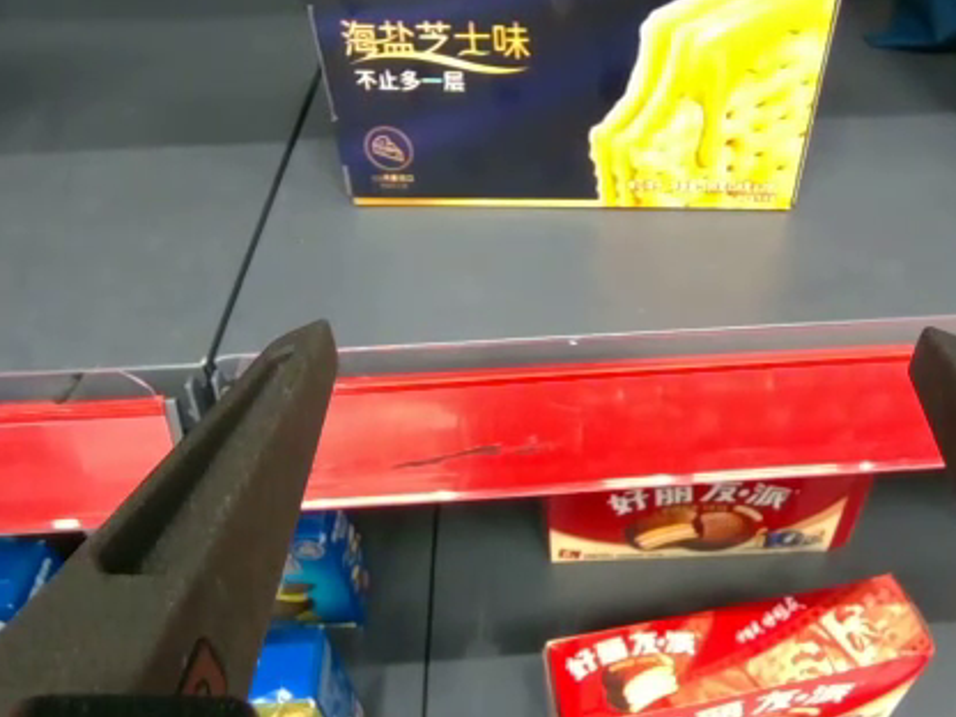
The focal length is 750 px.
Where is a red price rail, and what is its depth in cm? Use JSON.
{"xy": [605, 419], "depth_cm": 24.1}
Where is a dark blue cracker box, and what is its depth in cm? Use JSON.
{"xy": [580, 74], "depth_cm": 25.3}
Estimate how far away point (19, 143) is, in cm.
32.1
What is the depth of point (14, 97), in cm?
35.1
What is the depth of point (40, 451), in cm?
22.4
